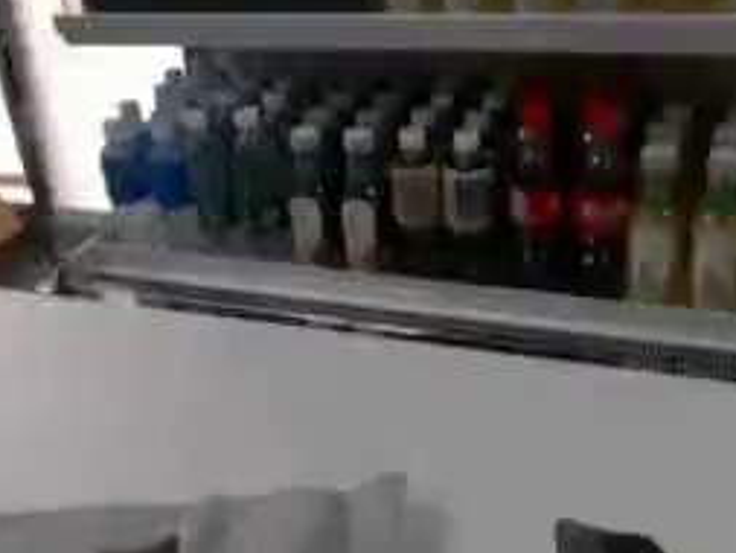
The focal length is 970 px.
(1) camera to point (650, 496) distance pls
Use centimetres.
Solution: 28.4 centimetres.
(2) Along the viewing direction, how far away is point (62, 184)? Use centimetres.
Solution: 229.2 centimetres.
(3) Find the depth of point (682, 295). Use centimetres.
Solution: 111.2 centimetres.
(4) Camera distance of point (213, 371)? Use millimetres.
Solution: 364 millimetres.
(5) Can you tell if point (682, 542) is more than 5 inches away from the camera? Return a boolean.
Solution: True
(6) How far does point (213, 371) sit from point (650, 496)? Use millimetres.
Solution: 166 millimetres.
